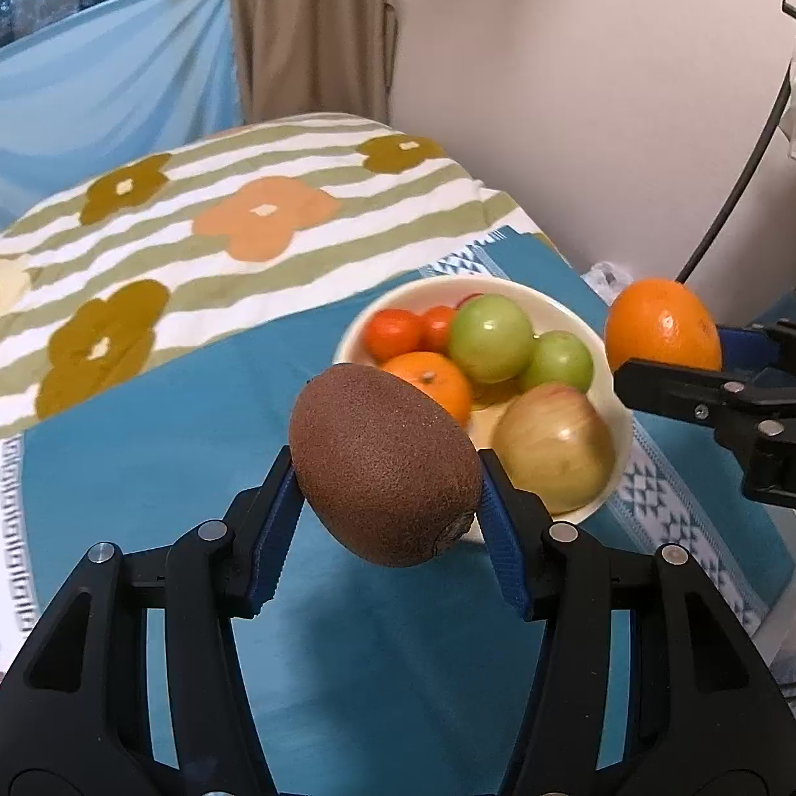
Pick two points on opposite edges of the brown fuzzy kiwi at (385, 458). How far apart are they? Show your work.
Actual size ≈ 4.5 cm
Opposite edges: (317, 516), (444, 409)
Size in pixels = √((444 - 317)² + (516 - 409)²) = 166 px
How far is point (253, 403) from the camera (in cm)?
25.8
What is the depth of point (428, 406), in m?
0.107
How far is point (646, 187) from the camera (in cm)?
61.9
